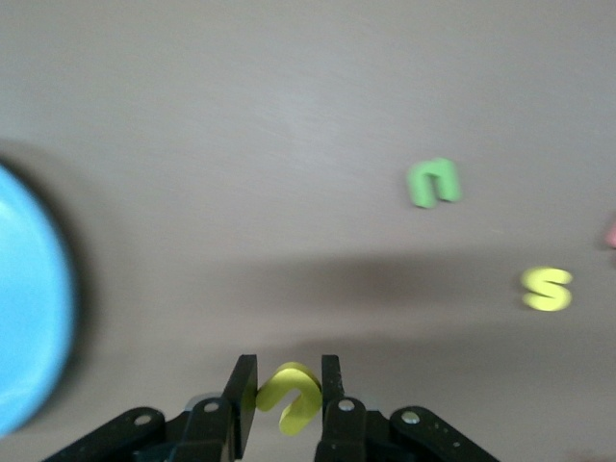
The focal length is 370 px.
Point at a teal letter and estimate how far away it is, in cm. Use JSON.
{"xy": [441, 170], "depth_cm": 20.7}
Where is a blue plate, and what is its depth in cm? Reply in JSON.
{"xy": [37, 291], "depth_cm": 23.2}
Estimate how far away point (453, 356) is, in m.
0.222
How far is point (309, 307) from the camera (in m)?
0.227
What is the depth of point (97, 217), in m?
0.232
